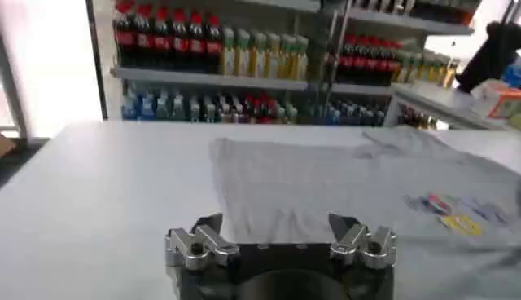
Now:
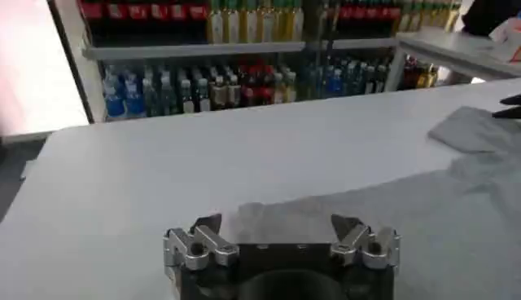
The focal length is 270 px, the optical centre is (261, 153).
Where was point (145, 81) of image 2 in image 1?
[159, 101]
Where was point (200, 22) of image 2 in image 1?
[215, 56]
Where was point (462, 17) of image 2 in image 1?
[457, 76]
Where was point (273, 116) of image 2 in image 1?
[249, 133]
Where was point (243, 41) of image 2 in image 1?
[252, 76]
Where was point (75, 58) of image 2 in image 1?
[103, 74]
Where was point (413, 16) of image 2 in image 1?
[411, 70]
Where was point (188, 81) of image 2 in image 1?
[197, 106]
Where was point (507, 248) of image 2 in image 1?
[400, 243]
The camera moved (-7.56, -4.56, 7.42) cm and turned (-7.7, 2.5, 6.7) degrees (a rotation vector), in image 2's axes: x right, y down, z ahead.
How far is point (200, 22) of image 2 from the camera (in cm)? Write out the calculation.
Match in image 1: (215, 56)
Lens distortion: small
With the camera's turn undone = (215, 56) rotated by (7.7, -2.5, -6.7) degrees = (186, 19)
Parallax in x = 186 - 200 = -14 px
Pixels from centre = 186 - 261 = -75 px
Depth = (focal length × move right - pixels from centre × move ahead) / parallax = (270 × (-7.56) - (-75) × 7.42) / (-14) = (-2041.2 - (-556.5)) / (-14) = -1484.7 / (-14) = 106.0 cm
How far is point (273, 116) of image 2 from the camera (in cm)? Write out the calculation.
Match in image 1: (249, 133)
Lens distortion: small
With the camera's turn undone = (249, 133) rotated by (7.7, -2.5, -6.7) degrees = (232, 98)
Parallax in x = 232 - 273 = -41 px
Pixels from centre = 232 - 261 = -29 px
Depth = (focal length × move right - pixels from centre × move ahead) / parallax = (270 × (-7.56) - (-29) × 7.42) / (-41) = (-2041.2 - (-215.18)) / (-41) = -1826.02 / (-41) = 44.5 cm
